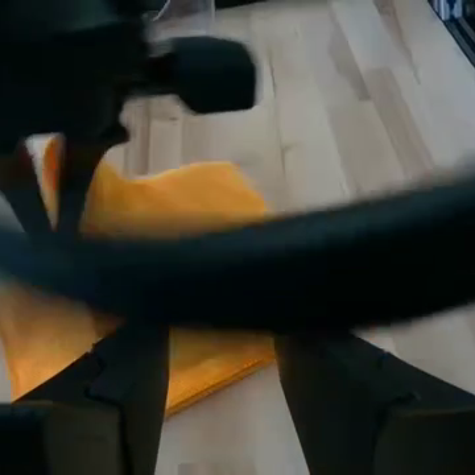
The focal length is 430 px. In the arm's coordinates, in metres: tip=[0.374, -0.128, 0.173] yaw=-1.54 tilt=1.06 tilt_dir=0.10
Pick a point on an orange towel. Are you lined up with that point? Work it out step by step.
Orange towel: pixel (198, 198)
Going straight down, the gripper lands at: (240, 470)
Gap right in the picture ≈ -0.016 m
Gap up in the picture ≈ 0.185 m
Picture right, in the arm's axes = (cos(yaw), sin(yaw)) = (cos(-1.54), sin(-1.54)) = (0.031, -1.000)
Picture up, in the arm's axes = (-sin(yaw), cos(yaw)) = (1.000, 0.031)
Move = gap right × picture right + gap up × picture up = -0.016 × (0.031, -1.000) + 0.185 × (1.000, 0.031) = (0.185, 0.022) m
New position = tip + move = (0.374, -0.128) + (0.185, 0.022) = (0.559, -0.106) m
Distance to move = √(0.185² + 0.022²) = 0.186 m
Lined up (within 0.02 m)? 0.186 ≥ 0.02, so no
